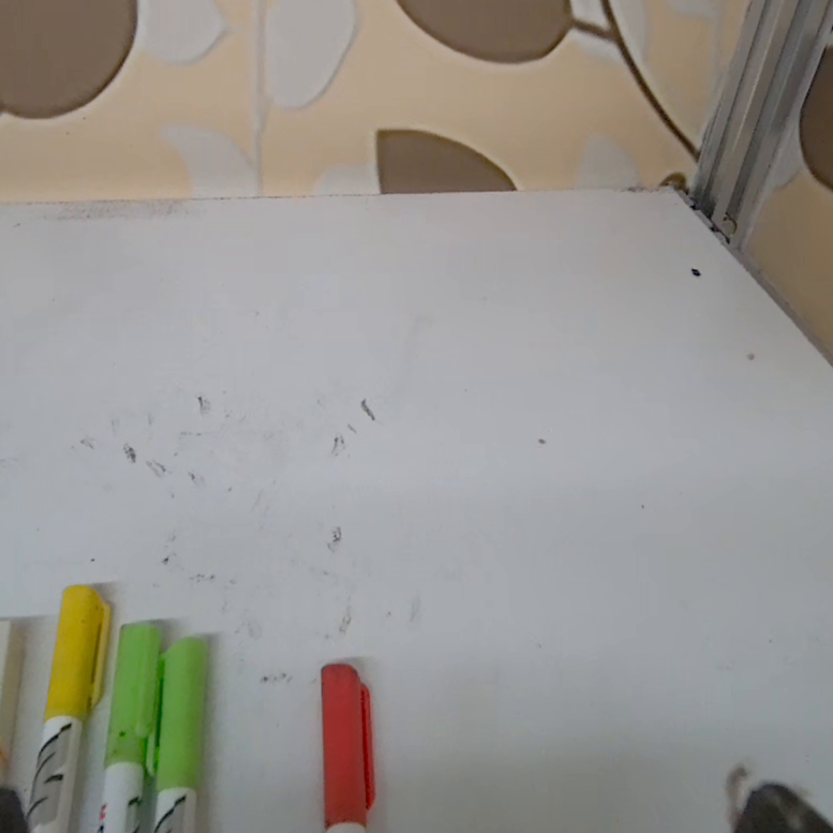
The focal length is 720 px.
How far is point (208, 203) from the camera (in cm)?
45.1
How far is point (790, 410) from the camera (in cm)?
31.8
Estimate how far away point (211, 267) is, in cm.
39.4
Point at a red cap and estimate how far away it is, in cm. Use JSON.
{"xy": [346, 697], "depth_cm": 20.4}
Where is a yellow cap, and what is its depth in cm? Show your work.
Pixel: (82, 621)
Edge pixels: (71, 715), (90, 587)
Size in the image = √((90 - 71)² + (715 - 587)²) = 129 px
Actual size ≈ 3.7 cm
Distance from the camera = focal length × actual size / size in the image = 720 × 3.7 / 129 = 20.7 cm
